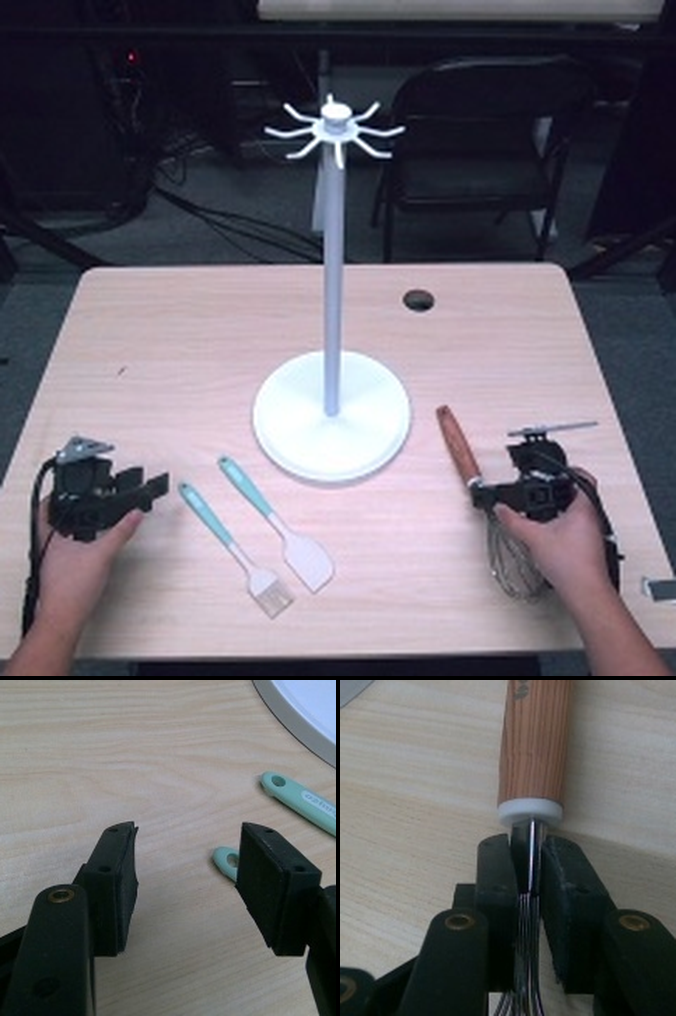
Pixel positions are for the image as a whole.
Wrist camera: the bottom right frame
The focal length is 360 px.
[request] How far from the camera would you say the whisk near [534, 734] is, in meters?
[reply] Roughly 0.089 meters from the viewpoint.
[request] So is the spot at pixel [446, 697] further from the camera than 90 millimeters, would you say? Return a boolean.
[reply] True
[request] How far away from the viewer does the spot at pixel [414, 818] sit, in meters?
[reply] The spot at pixel [414, 818] sits about 0.136 meters away.
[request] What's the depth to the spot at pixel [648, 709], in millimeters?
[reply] Estimated at 116 millimeters.
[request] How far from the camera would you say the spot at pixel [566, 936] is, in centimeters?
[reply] The spot at pixel [566, 936] sits about 7.3 centimeters away.
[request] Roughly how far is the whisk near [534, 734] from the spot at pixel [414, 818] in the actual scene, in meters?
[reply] It's about 0.065 meters.
